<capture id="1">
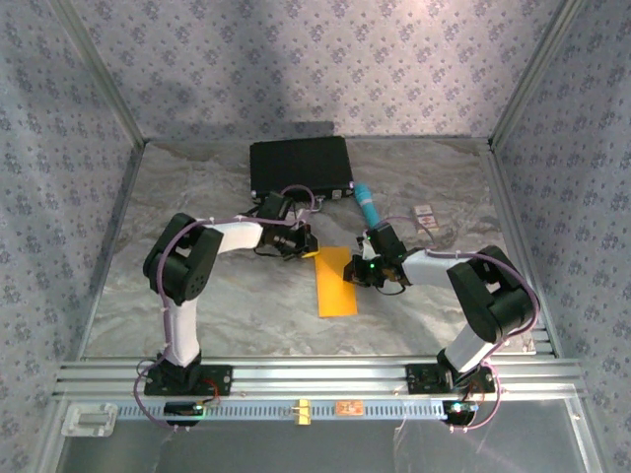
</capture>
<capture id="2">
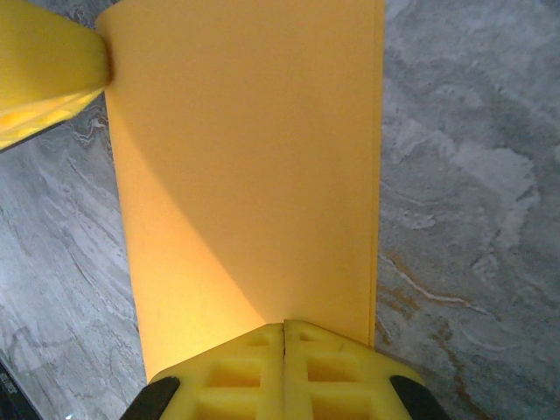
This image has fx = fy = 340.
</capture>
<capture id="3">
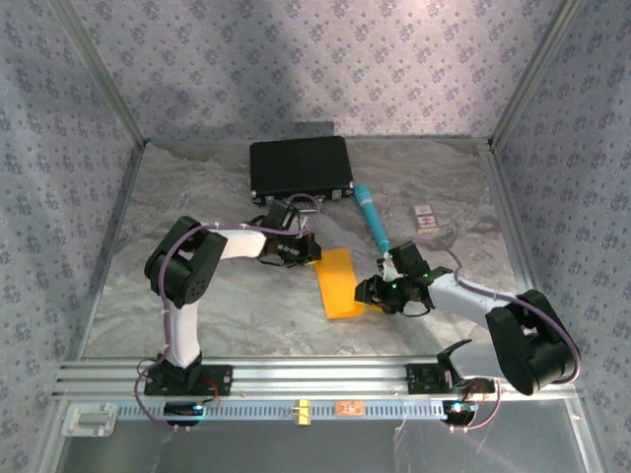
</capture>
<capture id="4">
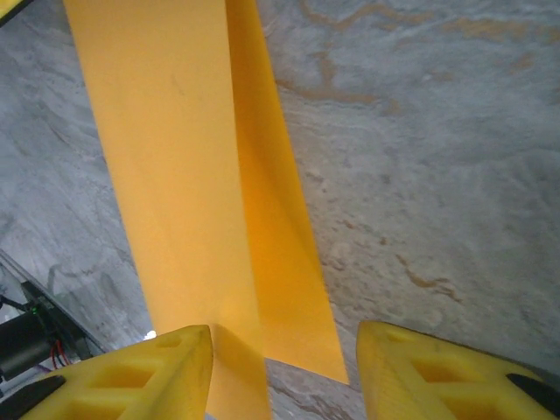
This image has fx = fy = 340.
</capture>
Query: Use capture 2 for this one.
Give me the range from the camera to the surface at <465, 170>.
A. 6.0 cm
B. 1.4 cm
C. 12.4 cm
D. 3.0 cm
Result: A
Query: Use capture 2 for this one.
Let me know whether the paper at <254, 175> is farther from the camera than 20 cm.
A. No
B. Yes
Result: A
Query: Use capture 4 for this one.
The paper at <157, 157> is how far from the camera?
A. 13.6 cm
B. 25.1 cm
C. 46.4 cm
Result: A
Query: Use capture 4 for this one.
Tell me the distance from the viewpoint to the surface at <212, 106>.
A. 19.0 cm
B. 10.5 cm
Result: B
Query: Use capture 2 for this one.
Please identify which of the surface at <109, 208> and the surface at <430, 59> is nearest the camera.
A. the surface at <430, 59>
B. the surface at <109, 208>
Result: A
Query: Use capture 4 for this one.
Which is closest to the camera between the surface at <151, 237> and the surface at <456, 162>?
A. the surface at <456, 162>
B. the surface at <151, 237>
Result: A
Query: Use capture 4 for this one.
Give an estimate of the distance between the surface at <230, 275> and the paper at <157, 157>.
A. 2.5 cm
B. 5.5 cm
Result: B
